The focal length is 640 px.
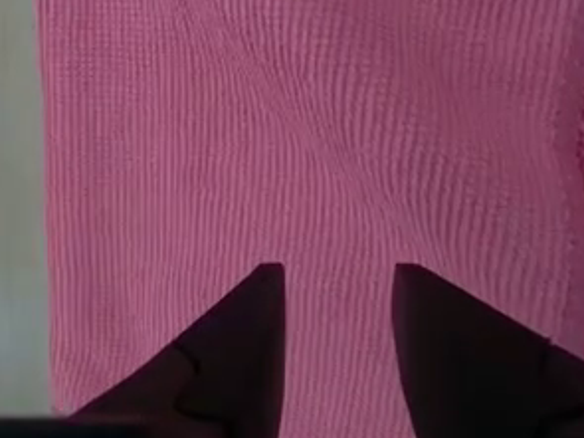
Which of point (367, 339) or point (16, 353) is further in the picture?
point (16, 353)

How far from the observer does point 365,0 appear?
137mm

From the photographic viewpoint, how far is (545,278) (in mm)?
132

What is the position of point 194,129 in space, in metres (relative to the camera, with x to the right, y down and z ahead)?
(-0.026, -0.024, 0.168)

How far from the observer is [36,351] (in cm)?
20.6

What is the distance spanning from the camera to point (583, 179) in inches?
5.18

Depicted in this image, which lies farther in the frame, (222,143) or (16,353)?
(16,353)

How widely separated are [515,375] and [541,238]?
0.230 ft

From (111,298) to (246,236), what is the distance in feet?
0.168

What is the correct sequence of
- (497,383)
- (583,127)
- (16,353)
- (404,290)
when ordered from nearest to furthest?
(497,383) < (404,290) < (583,127) < (16,353)

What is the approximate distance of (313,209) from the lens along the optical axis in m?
0.158

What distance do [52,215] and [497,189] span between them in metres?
0.126

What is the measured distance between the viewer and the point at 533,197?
5.16 inches

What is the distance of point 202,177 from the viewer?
0.556 feet

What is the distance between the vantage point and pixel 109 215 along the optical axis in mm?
183

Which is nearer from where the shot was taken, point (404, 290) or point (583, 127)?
point (404, 290)

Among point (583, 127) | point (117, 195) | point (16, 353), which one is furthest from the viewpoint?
point (16, 353)

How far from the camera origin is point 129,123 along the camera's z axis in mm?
175

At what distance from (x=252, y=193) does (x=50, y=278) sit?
0.244ft

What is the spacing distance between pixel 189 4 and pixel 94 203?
0.212ft

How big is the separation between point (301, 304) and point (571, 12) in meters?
0.091

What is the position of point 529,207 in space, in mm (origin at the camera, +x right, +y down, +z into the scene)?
(49, -3, 131)

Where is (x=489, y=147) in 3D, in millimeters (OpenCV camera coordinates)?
(42, -15, 134)
